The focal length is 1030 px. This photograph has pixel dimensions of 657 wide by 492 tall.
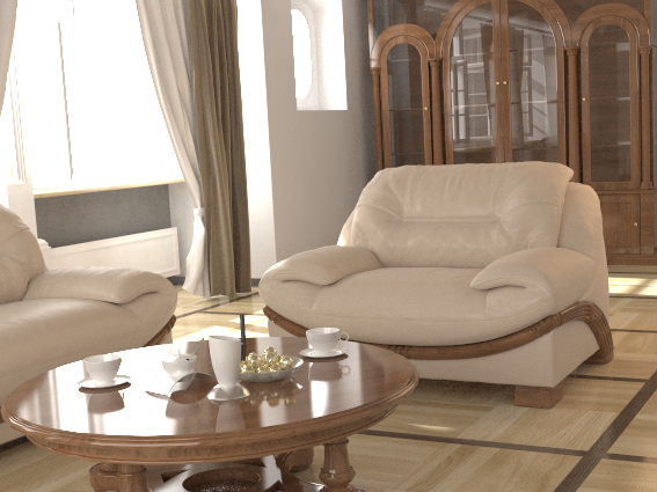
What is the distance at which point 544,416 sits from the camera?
3.75 m

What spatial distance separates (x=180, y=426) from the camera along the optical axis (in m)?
2.46

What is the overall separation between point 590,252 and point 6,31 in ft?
10.2

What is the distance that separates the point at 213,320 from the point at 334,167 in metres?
2.32

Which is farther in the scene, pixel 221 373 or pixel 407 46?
pixel 407 46

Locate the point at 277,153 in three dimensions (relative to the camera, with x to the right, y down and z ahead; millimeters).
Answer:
(-360, -656, 7310)

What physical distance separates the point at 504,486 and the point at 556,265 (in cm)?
115

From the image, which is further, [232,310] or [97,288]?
[232,310]

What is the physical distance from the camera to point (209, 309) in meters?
6.51

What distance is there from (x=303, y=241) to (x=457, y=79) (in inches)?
70.1

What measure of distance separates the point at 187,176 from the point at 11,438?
3.37 metres

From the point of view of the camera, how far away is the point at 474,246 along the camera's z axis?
442 centimetres

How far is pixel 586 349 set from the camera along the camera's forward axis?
13.9 feet

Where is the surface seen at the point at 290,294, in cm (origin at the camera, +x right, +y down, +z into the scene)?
(-16, 20, 429)

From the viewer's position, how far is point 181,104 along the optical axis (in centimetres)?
659

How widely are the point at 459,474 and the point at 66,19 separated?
483 cm

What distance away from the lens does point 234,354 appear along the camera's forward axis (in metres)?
2.70

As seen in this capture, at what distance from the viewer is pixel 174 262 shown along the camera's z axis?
7560 mm

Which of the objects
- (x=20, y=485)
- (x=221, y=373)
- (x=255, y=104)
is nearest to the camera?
(x=221, y=373)

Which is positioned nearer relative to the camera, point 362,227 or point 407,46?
point 362,227

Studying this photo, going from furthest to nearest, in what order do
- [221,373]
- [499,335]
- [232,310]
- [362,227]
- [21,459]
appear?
1. [232,310]
2. [362,227]
3. [499,335]
4. [21,459]
5. [221,373]

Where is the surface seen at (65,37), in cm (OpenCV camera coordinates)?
(-174, -138, 688)

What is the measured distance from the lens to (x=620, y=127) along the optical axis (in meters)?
7.47
